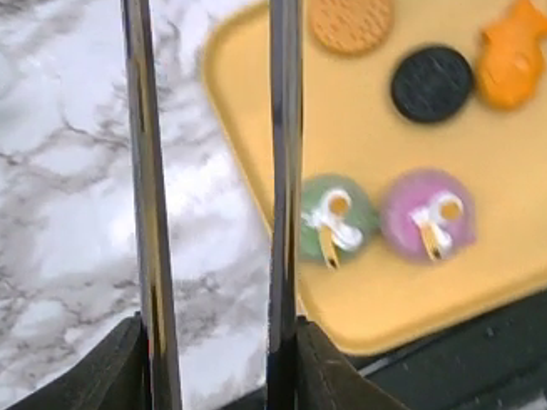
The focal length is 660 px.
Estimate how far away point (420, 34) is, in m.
0.384
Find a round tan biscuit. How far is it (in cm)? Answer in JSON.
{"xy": [350, 7], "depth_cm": 37.9}
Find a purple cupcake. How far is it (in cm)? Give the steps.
Location: (427, 216)
Edge pixels: (382, 215), (474, 215)
Span in the image = 474 - 382 = 92 px
True span: about 5.1 cm
Distance from the camera = focal length * true span / span in the image = 660 * 5.1 / 92 = 36.6 cm
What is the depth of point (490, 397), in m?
0.401
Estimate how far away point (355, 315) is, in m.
0.409
